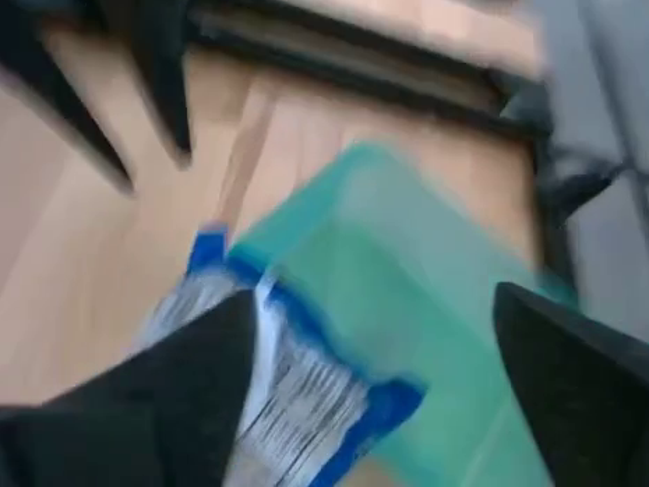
[INFO] gap fingertips the translucent green plastic bin near column 374, row 247: 201 mm.
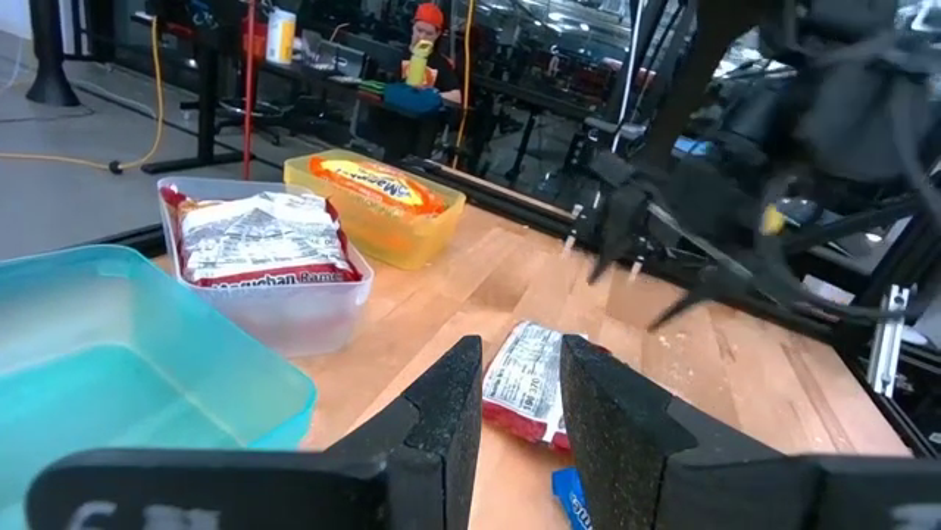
[INFO] gap fingertips the yellow plastic bin near column 403, row 242: 403 mm.
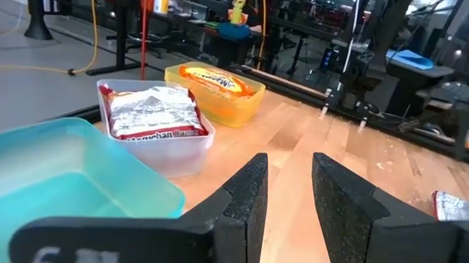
[INFO] gap fingertips the yellow plastic bin near column 230, row 110: 405 mm.
